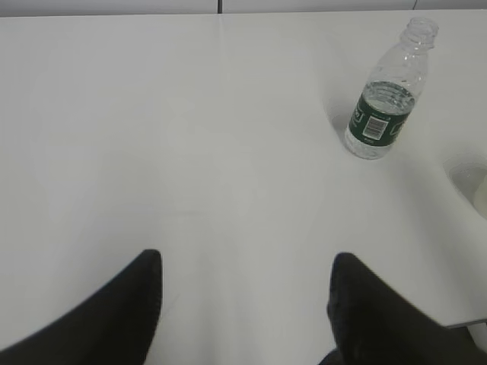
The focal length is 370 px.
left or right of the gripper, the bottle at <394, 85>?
Going by the photo, right.

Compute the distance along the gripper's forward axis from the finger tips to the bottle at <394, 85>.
About 30.8 centimeters, forward only.

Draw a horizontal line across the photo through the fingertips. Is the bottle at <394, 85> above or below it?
The bottle at <394, 85> appears above the fingertips in the photo.

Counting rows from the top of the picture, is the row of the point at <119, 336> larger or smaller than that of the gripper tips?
The row number is larger for the point at <119, 336>.

